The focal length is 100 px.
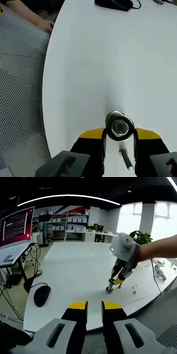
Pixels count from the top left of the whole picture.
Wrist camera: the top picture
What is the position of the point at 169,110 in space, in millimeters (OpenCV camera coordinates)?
(167, 52, 166)

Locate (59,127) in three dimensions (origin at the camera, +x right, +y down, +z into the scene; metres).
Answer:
(-0.064, 0.078, 0.198)

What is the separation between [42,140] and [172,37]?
0.443 m

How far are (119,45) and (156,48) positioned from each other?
3.58 inches

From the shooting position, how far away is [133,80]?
188 mm

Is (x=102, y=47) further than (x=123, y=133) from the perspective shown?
Yes

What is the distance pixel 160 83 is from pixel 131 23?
0.166 meters

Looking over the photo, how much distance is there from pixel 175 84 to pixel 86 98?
201 mm

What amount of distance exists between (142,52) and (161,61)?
49 millimetres

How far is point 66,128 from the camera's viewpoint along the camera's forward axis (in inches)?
7.68

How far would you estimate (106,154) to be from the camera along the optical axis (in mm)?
175

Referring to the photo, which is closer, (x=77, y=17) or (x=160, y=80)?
(x=160, y=80)

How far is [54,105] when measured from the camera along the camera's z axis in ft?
0.675

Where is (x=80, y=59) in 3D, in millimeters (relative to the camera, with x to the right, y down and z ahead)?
(-19, -60, 212)

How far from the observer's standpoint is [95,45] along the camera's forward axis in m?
0.211

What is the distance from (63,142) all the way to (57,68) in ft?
0.508

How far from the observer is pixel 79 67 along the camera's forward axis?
0.209 m

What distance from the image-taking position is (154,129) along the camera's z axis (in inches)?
6.56

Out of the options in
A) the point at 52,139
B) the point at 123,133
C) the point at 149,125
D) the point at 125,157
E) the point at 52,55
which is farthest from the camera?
the point at 52,55

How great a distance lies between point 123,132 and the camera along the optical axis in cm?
12.1

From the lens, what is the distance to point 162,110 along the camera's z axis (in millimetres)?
169

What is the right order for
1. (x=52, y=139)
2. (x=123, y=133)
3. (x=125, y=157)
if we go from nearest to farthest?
(x=123, y=133) < (x=125, y=157) < (x=52, y=139)
